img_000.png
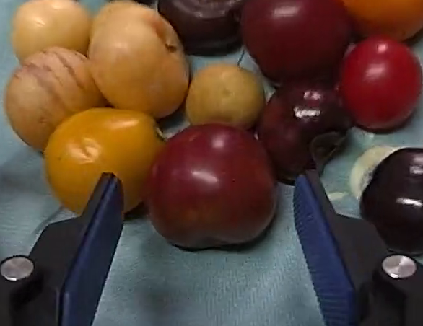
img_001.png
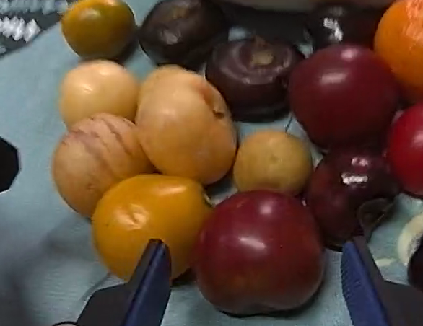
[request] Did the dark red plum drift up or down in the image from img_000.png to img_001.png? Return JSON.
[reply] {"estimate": "down"}
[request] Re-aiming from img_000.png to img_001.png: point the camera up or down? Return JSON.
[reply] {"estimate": "up"}
